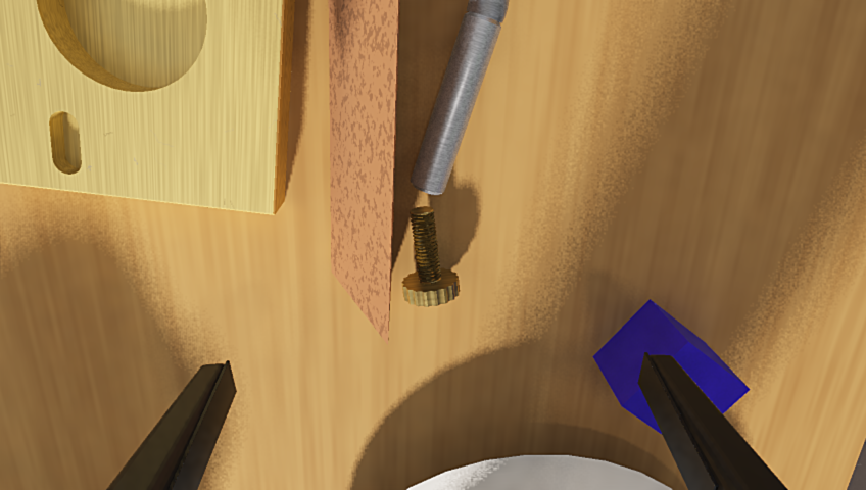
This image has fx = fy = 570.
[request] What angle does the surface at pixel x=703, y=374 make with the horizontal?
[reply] 0°
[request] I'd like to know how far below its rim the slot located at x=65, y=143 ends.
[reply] 0.007 metres
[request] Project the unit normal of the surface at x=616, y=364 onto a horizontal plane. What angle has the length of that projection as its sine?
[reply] 90°
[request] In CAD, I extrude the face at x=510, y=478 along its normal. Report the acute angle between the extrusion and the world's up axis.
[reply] 31°
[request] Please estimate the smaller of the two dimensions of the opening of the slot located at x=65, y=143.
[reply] 0.008 metres
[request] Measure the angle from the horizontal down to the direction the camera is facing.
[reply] 69°
